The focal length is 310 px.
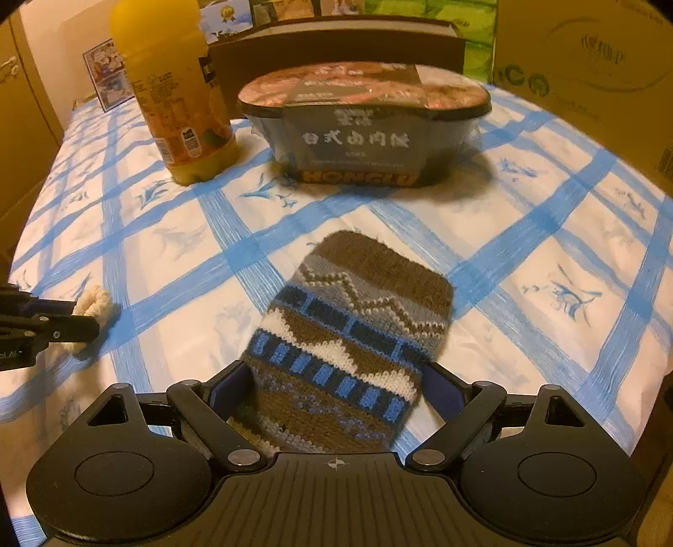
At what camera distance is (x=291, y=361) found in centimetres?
14.9

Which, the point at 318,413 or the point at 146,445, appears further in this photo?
the point at 318,413

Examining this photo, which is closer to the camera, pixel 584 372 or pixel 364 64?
pixel 584 372

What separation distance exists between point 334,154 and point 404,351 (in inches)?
6.45

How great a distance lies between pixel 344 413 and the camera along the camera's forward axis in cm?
13.6

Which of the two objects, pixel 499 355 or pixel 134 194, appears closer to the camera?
pixel 499 355

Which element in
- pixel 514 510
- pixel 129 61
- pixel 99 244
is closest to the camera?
pixel 514 510

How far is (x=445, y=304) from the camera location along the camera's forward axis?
6.16 inches

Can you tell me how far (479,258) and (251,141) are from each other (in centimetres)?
28.4

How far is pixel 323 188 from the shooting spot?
261 millimetres

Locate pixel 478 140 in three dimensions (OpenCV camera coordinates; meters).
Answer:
(0.161, -0.170, 0.300)

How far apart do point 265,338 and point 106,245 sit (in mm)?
229

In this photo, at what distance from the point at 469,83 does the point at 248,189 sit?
0.224m

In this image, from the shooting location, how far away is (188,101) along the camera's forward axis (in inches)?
9.18

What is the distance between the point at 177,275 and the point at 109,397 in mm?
164

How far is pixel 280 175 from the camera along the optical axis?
0.919ft

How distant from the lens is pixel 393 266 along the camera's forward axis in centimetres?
15.6

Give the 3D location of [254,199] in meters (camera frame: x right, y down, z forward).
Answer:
(-0.071, -0.080, 0.262)

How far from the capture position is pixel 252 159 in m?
0.307

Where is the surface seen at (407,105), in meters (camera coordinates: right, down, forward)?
(0.048, -0.123, 0.180)

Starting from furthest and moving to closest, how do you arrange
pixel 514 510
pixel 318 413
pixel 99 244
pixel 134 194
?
pixel 134 194 > pixel 99 244 > pixel 318 413 > pixel 514 510

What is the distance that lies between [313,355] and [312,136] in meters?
0.162

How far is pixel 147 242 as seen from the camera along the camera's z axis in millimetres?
246
